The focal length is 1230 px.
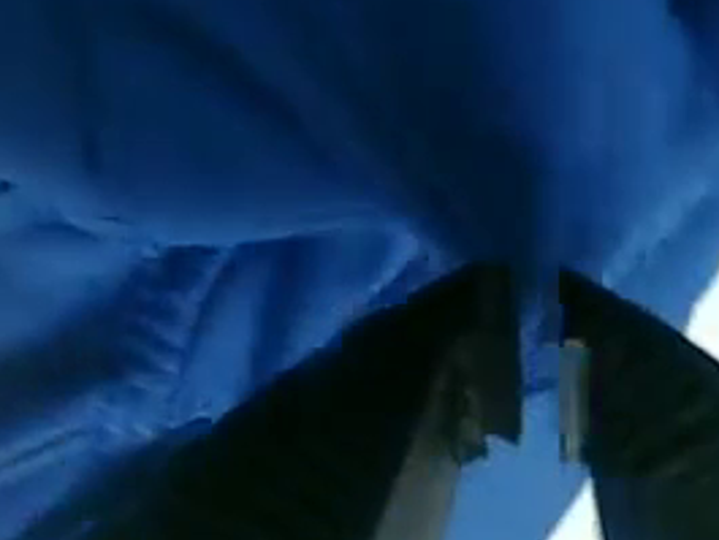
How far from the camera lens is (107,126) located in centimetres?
15.0

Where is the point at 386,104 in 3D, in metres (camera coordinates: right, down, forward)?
(0.003, -0.019, 0.143)

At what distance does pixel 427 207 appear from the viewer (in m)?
0.146

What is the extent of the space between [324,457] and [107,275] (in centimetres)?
6.8

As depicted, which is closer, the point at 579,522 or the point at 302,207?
the point at 302,207

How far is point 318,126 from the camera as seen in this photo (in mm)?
147

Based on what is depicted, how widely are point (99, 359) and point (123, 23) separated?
0.044 metres

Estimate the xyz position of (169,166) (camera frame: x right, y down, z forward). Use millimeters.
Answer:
(-22, -12, 149)

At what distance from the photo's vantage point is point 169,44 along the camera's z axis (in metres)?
0.147

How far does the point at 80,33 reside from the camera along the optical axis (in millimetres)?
148

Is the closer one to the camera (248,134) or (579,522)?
(248,134)

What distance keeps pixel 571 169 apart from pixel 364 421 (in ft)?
0.148

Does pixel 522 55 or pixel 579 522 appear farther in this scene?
pixel 579 522

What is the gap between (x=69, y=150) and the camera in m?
0.151

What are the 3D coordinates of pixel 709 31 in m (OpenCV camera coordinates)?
(0.042, -0.028, 0.143)

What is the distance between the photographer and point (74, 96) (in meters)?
0.150

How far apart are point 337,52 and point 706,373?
2.25 inches

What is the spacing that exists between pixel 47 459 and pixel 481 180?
0.231 ft

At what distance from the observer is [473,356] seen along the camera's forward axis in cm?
12.5

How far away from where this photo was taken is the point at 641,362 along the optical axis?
11.8 cm

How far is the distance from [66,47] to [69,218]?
2.2cm
